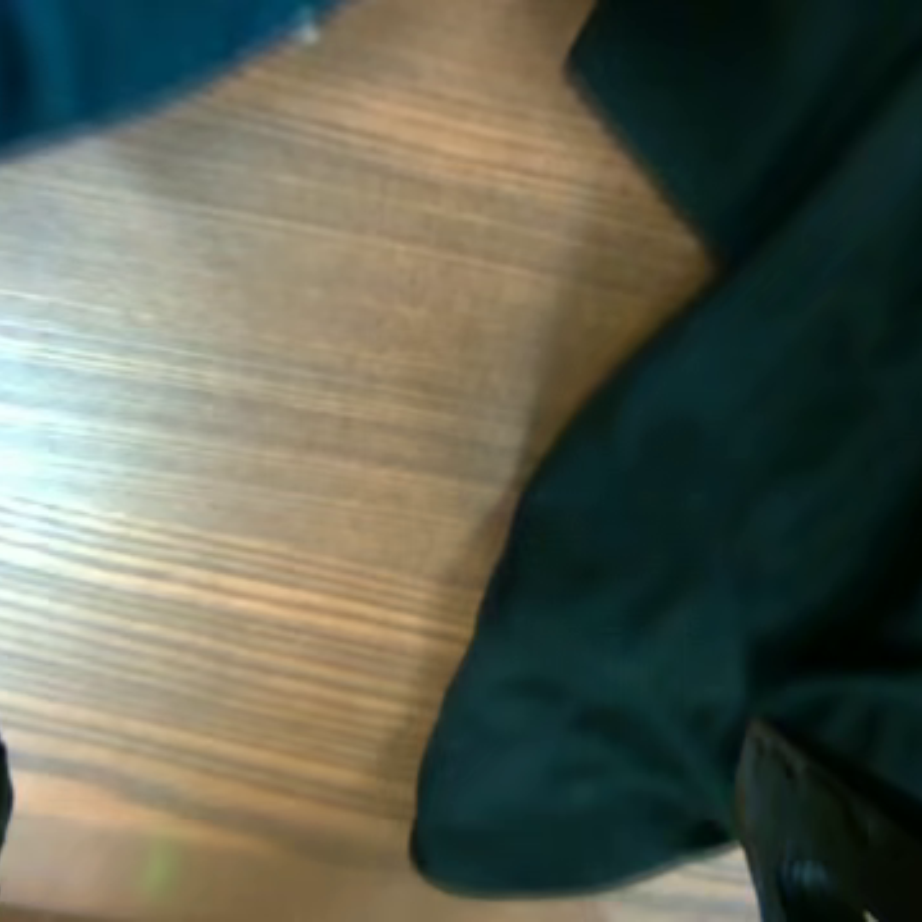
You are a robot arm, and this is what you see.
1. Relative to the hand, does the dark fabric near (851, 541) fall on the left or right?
Right
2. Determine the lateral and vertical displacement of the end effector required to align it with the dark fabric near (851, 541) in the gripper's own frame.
Right by 5.8 in; down by 2.5 in
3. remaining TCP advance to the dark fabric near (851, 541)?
5.9 in
